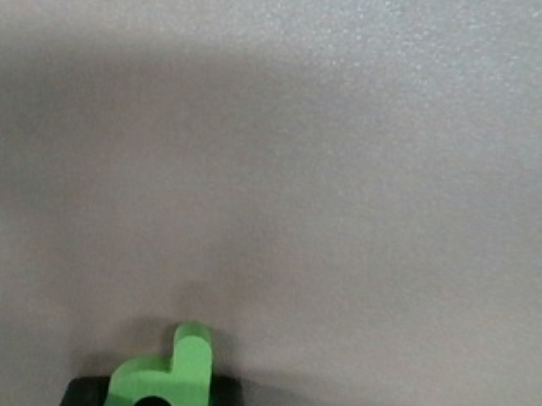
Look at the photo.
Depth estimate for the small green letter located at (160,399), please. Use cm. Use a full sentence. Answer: In this image, the depth of the small green letter located at (160,399) is roughly 15.3 centimeters.
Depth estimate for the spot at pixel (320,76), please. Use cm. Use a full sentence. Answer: In this image, the depth of the spot at pixel (320,76) is roughly 14.2 centimeters.
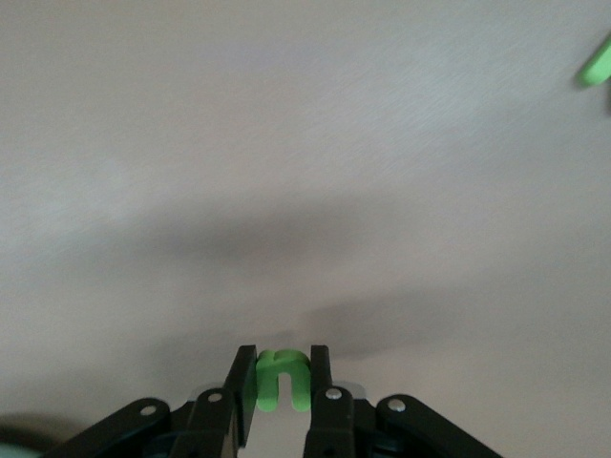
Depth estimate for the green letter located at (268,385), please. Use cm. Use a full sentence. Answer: In this image, the depth of the green letter located at (268,385) is roughly 14.7 centimeters.
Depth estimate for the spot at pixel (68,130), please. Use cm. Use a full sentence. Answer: In this image, the depth of the spot at pixel (68,130) is roughly 18.2 centimeters.
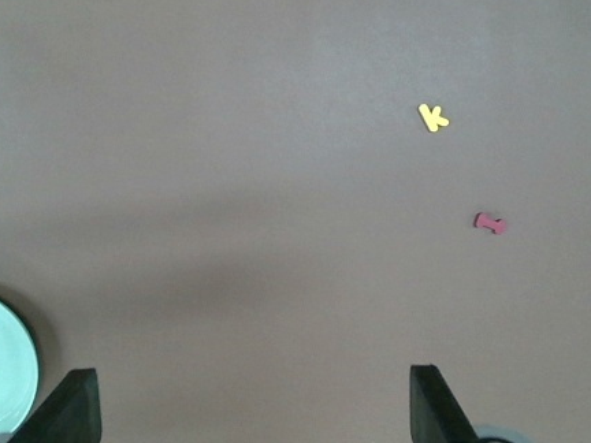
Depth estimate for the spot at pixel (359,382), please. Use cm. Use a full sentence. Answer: In this image, the depth of the spot at pixel (359,382) is roughly 63.6 centimeters.
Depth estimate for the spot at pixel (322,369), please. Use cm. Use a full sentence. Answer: In this image, the depth of the spot at pixel (322,369) is roughly 63.3 centimeters.
